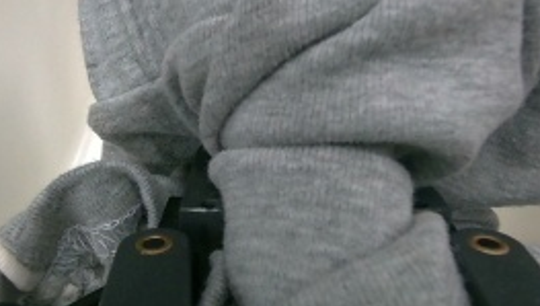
Looking through the camera, the grey cloth at column 356, row 72 is about 6.7 centimeters away.
Looking through the camera, the spot at pixel column 270, row 105 is about 7.0 centimeters away.
Looking through the camera, the spot at pixel column 15, row 134 is about 17.0 centimeters away.
Looking through the camera, the spot at pixel column 109, row 58 is about 9.4 centimeters away.
